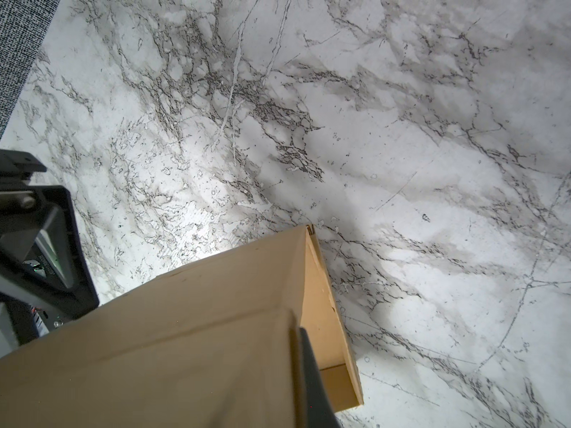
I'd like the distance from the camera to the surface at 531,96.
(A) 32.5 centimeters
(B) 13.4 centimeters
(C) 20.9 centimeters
C

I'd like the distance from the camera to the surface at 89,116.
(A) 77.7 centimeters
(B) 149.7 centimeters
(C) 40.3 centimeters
C

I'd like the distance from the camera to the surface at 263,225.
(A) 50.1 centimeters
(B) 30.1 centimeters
B

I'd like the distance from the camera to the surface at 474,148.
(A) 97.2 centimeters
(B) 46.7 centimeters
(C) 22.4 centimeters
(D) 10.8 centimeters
C

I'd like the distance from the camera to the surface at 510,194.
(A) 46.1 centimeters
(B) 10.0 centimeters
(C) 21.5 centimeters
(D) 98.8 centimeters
C

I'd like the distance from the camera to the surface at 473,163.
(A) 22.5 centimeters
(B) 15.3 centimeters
A

